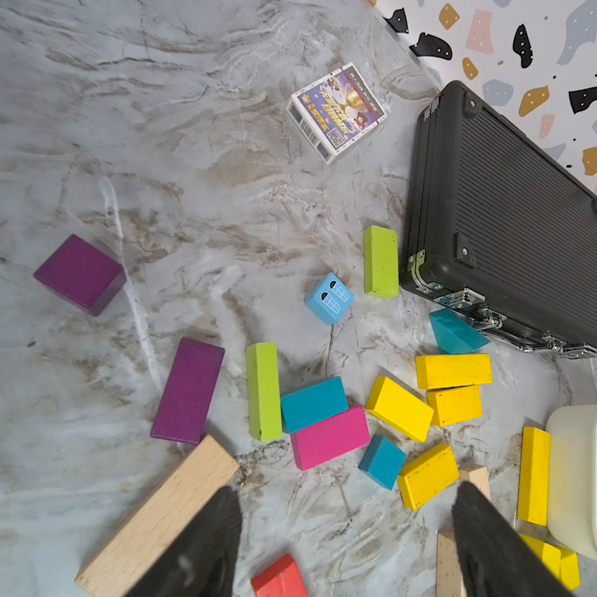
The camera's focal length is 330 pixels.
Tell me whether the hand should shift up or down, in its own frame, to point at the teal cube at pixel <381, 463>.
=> down
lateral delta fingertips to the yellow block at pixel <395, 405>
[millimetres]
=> 41 millimetres right
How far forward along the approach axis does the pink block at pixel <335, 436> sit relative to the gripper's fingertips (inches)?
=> 5.0 inches
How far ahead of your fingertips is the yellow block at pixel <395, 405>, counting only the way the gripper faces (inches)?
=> 6.3 inches
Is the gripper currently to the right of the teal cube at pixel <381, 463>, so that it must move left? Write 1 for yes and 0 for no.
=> 0
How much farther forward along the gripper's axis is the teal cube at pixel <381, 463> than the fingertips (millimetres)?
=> 128 millimetres
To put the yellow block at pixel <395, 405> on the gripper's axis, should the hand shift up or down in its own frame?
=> down
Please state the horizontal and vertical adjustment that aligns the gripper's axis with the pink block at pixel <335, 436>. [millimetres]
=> 10 millimetres left, then 109 millimetres down
